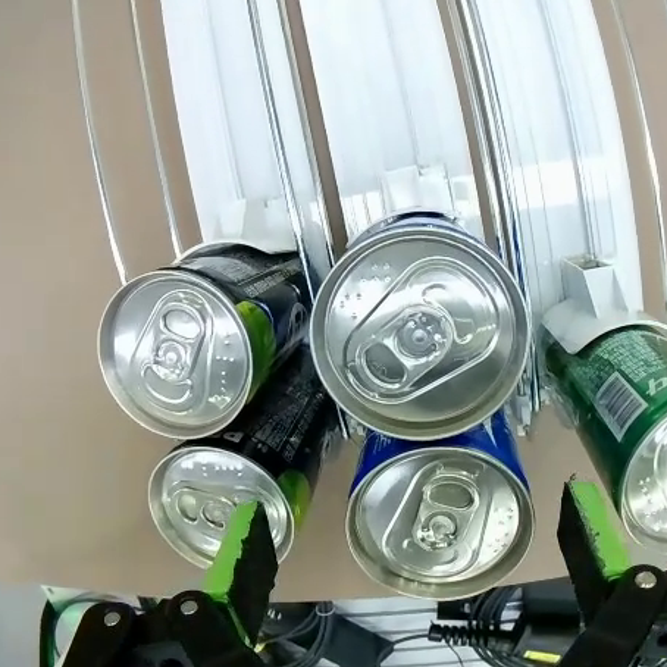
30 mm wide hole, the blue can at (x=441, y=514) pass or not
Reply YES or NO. NO.
